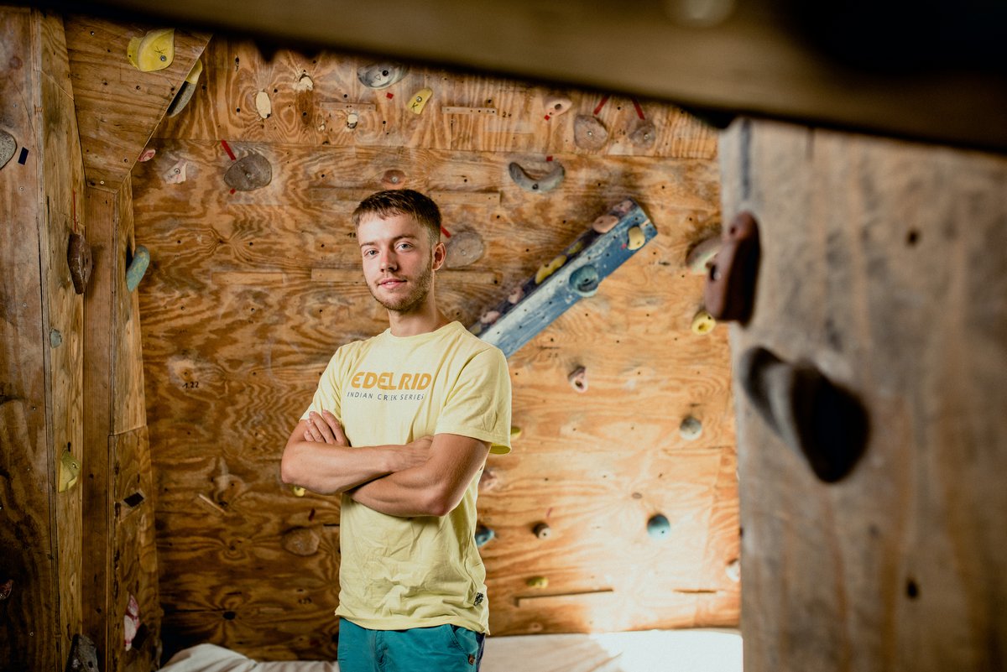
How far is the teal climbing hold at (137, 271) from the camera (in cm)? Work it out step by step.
Edge pixels: (146, 247), (128, 290)
Physical size ≈ 16.7 cm
Size in pixels = √((146 - 128)² + (290 - 247)²) = 47 px
Focal length ≈ 610 px
Depth = focal length · physical size / size in pixels = 610 · 16.7 / 47 = 216.7 cm
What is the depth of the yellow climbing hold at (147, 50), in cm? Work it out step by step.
Edge pixels: (126, 51), (174, 51)
Physical size ≈ 14.3 cm
Size in pixels = 174 - 126 = 48 px
Depth = focal length · physical size / size in pixels = 610 · 14.3 / 48 = 181.7 cm
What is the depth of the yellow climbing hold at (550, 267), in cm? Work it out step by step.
Edge pixels: (534, 279), (565, 255)
Physical size ≈ 15.2 cm
Size in pixels = √((565 - 534)² + (279 - 255)²) = 39 px
Depth = focal length · physical size / size in pixels = 610 · 15.2 / 39 = 237.7 cm
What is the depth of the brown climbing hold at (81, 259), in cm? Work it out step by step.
Edge pixels: (79, 233), (79, 294)
Physical size ≈ 18.4 cm
Size in pixels = 294 - 233 = 61 px
Depth = focal length · physical size / size in pixels = 610 · 18.4 / 61 = 184.0 cm
